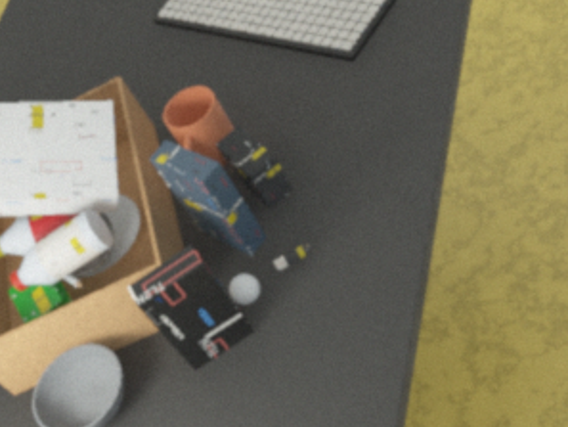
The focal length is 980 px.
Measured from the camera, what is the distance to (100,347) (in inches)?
51.22

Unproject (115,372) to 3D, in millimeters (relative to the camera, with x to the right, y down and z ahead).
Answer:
(-227, 215, 1306)

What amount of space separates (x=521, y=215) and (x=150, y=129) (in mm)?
880

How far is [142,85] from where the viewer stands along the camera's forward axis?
168.8 centimetres

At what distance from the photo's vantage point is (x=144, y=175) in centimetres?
138.9

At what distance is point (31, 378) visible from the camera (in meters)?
1.355

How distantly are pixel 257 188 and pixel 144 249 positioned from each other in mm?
205

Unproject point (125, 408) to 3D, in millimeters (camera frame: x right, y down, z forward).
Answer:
(-212, 261, 1289)

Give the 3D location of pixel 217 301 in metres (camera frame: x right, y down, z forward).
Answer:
(-0.083, 0.110, 1.219)

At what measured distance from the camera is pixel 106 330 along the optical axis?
1.321 metres

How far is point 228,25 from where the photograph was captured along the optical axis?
166.8 cm

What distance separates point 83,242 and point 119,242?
14.9cm

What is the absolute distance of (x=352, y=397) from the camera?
1179mm

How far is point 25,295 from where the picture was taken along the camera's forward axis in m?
1.396

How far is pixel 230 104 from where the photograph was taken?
1.575 meters

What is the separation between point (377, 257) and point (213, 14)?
62.1 centimetres
